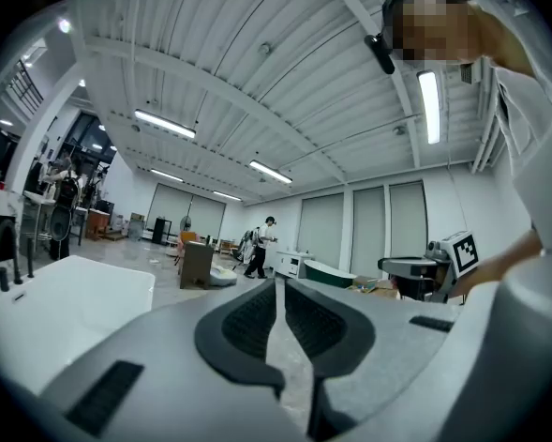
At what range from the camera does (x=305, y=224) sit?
4.557 meters

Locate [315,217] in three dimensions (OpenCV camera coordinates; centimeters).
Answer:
(122.9, -11.2, 431.3)

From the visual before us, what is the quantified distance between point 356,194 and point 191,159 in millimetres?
4857

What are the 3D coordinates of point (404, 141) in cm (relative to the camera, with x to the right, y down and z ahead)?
(230.7, -140.6, 176.6)

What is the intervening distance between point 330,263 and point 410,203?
2.440 meters

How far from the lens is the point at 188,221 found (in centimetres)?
561.0

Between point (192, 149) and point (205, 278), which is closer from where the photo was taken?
point (205, 278)

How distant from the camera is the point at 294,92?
1486 millimetres

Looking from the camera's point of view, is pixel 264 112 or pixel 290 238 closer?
pixel 264 112

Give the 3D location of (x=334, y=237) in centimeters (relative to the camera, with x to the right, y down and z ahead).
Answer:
(159.2, 47.5, 370.2)

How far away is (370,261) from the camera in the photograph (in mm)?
2856

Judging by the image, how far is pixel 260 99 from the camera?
1666 mm

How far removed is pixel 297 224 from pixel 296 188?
1.294 metres

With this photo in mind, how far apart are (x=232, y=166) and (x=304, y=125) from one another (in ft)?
7.474

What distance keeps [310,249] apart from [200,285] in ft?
10.063

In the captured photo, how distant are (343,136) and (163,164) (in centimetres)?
554.8

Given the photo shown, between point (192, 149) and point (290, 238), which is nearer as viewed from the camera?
point (192, 149)

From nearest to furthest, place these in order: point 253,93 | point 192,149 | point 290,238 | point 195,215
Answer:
point 253,93 < point 192,149 < point 290,238 < point 195,215

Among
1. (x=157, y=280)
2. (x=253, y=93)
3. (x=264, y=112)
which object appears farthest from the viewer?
(x=157, y=280)

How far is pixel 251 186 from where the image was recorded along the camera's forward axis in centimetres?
538.2

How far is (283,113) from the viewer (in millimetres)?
1883

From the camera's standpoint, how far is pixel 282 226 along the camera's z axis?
514.3 centimetres

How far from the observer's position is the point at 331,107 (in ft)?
5.325
